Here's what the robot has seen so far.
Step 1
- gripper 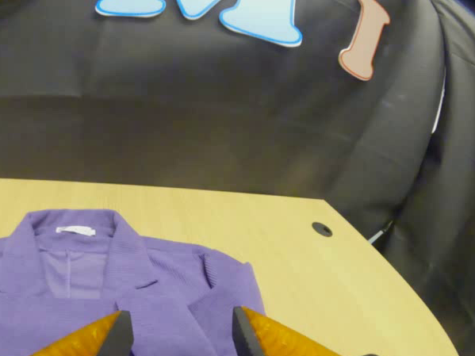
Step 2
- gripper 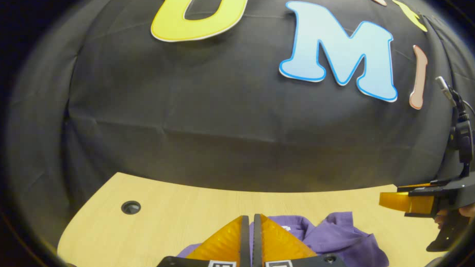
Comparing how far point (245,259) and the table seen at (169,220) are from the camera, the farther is the table seen at (169,220).
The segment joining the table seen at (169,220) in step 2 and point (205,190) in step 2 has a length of 19.6 cm.
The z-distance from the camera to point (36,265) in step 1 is 21.5 cm.
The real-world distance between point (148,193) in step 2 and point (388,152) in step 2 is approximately 90.4 cm.
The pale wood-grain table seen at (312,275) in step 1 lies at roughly 39.8 cm from the camera.
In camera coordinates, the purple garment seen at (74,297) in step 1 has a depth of 20.1 cm.
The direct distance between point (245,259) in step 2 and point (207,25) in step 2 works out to 45.8 cm.
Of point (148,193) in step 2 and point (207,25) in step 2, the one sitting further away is point (148,193) in step 2.
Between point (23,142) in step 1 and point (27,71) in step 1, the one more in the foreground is point (27,71) in step 1.
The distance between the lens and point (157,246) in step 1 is 33.3 cm.
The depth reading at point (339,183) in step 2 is 51.8 cm.
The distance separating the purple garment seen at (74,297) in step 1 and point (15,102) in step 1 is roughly 42.9 cm.
